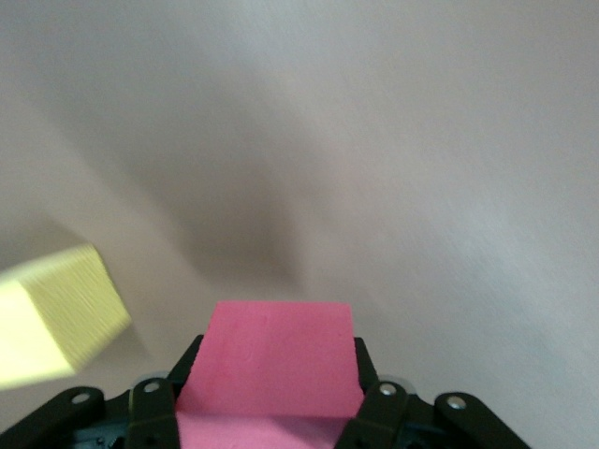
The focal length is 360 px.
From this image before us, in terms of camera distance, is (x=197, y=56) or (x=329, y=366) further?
(x=197, y=56)

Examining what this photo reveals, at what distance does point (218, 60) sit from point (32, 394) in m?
0.318

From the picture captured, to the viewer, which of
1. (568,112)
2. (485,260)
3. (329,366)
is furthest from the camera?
(485,260)

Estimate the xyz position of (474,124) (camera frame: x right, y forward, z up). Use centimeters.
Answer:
(9.7, 20.4, 5.9)

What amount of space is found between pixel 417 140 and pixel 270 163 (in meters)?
0.088

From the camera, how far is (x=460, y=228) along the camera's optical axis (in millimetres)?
222

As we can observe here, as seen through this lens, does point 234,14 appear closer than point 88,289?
Yes

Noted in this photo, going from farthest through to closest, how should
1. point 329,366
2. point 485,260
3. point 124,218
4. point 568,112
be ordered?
point 124,218, point 485,260, point 568,112, point 329,366

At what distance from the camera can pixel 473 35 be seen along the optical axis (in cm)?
19.0

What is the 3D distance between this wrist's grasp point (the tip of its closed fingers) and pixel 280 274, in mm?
88

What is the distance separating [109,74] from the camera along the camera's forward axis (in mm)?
219

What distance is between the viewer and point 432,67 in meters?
0.197

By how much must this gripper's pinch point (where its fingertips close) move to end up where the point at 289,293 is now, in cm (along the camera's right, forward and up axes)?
(0.2, 8.5, 1.8)

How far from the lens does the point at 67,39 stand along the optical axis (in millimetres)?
216

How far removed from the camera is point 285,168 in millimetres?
224

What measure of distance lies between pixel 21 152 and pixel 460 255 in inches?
11.69

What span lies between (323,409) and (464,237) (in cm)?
15.3

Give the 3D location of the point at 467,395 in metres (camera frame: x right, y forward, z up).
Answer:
(0.049, 0.108, -0.050)

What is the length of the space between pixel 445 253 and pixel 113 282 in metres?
0.233

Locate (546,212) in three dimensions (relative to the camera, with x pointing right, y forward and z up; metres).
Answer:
(0.144, 0.213, 0.009)

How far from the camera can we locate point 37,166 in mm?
244

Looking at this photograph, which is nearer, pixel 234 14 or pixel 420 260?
pixel 234 14

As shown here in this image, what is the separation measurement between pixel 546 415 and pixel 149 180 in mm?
319

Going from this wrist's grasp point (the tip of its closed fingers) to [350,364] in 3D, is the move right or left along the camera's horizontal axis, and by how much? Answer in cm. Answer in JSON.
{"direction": "right", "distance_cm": 2.8}

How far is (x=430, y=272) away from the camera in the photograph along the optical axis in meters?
0.233

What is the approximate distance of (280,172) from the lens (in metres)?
0.225

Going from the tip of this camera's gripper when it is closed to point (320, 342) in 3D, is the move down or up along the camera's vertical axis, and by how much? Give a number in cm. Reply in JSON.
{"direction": "up", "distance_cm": 1.8}
